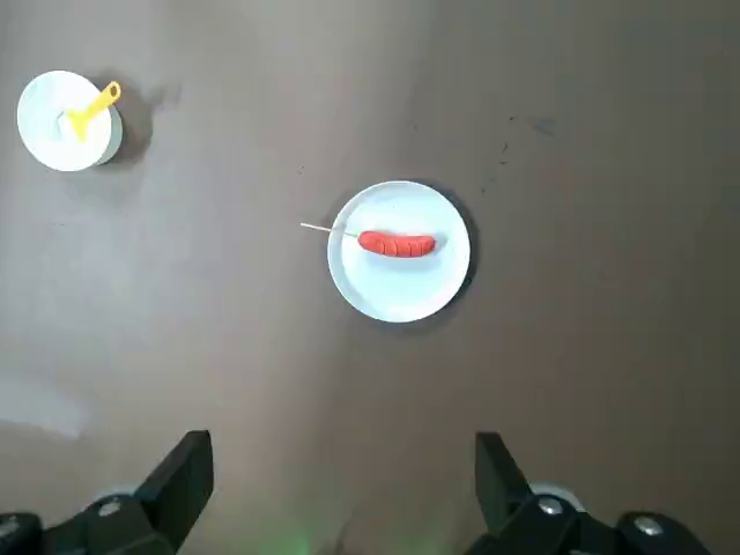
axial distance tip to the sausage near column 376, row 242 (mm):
421
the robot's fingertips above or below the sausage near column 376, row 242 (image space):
below
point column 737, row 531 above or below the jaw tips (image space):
below
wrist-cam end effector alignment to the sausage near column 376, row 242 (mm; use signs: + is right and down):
(13, -53)
